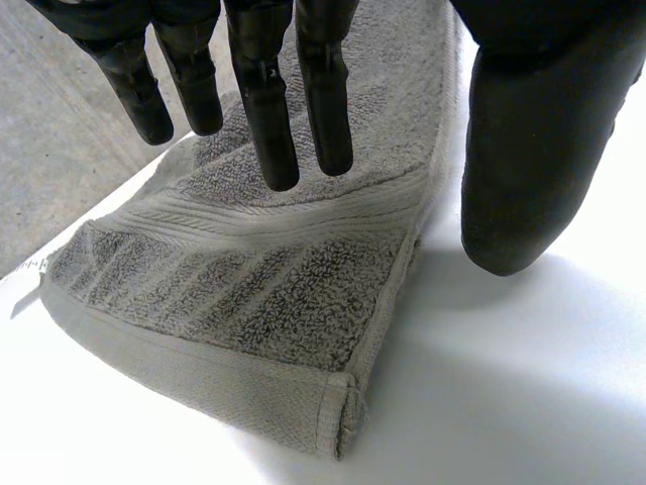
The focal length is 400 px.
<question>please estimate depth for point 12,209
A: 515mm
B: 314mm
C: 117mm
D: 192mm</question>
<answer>A</answer>
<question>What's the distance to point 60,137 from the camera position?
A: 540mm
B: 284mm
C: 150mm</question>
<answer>A</answer>
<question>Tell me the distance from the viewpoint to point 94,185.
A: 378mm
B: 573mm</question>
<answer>B</answer>
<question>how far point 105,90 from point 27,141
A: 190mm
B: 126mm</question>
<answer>B</answer>
